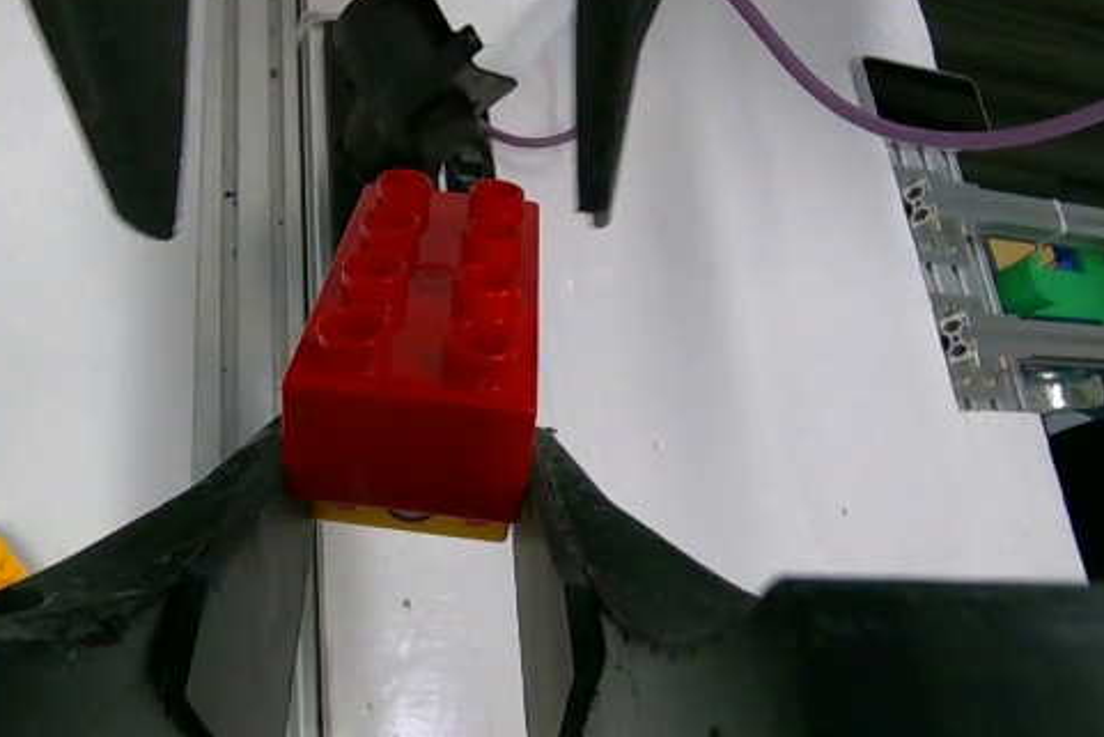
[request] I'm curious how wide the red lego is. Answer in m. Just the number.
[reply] 0.030
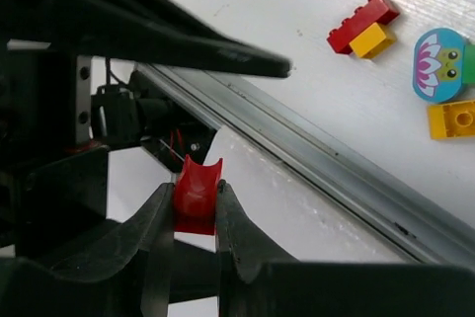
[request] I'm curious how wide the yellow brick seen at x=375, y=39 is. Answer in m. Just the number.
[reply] 0.036
